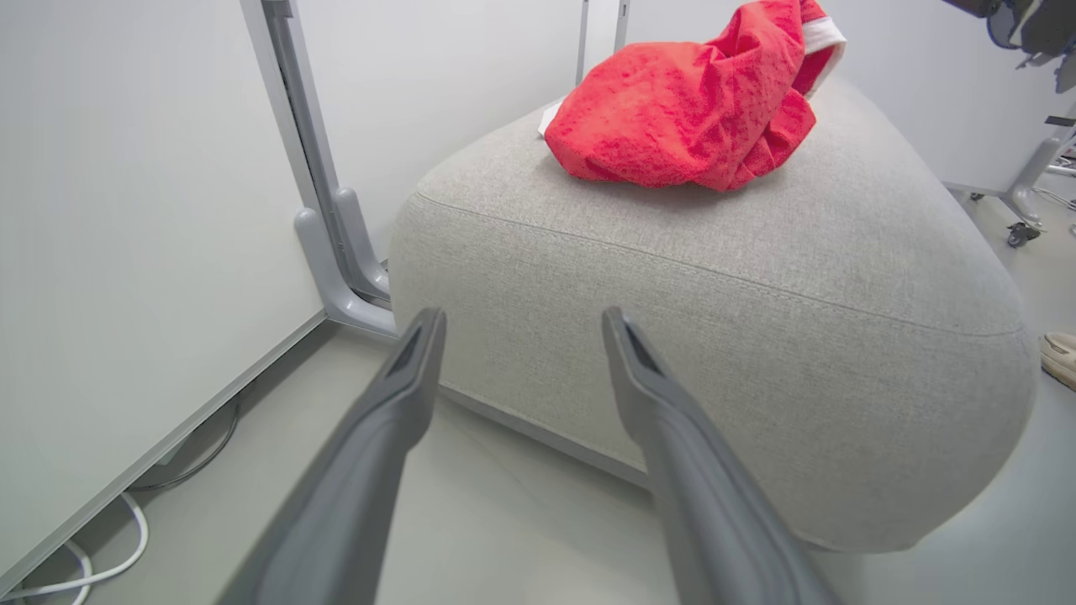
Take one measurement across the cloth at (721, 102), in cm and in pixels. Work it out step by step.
True span ≈ 25.0 cm
Edge pixels: (558, 160), (835, 63)
Apparent span = sqrt((835 - 558)^2 + (160 - 63)^2) = 293 px
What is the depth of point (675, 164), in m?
0.299
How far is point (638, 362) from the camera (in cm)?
8.3
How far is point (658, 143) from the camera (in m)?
0.305
